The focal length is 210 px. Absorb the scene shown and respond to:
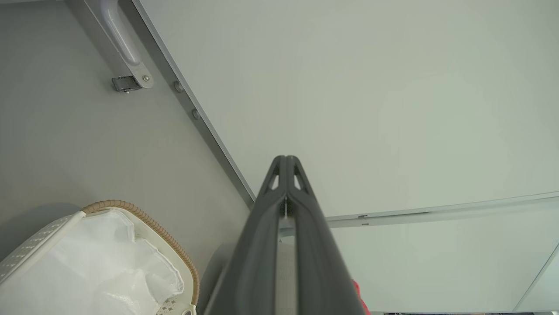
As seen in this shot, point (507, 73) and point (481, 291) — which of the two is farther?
point (481, 291)

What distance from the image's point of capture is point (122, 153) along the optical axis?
490 millimetres

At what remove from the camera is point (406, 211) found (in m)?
0.809

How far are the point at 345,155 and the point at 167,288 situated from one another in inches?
23.02

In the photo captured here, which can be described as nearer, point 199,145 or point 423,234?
point 199,145

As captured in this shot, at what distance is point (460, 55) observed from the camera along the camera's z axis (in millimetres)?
458

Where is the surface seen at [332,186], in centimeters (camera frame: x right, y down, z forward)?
(19.3, 13.1, 78.4)

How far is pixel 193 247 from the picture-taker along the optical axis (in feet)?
2.065

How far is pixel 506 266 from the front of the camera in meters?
0.872

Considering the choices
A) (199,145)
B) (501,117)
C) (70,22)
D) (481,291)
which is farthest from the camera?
(481,291)

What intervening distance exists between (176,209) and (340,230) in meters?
0.680

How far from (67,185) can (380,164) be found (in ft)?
2.608

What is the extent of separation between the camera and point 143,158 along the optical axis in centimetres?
53.8

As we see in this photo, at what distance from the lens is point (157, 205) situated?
54.9cm

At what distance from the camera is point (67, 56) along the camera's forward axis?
0.411 meters

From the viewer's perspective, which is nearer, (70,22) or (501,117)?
(70,22)

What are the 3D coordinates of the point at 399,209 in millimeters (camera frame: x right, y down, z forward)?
(459, 228, 807)

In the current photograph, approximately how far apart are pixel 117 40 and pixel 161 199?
0.392 m

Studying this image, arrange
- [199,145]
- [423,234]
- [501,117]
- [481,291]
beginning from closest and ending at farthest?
1. [501,117]
2. [199,145]
3. [423,234]
4. [481,291]

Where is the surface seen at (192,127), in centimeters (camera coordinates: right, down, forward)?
(-30.5, -8.2, 73.2)

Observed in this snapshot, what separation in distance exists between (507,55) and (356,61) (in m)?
0.324

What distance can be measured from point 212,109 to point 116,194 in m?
0.341

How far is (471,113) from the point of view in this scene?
0.530 m
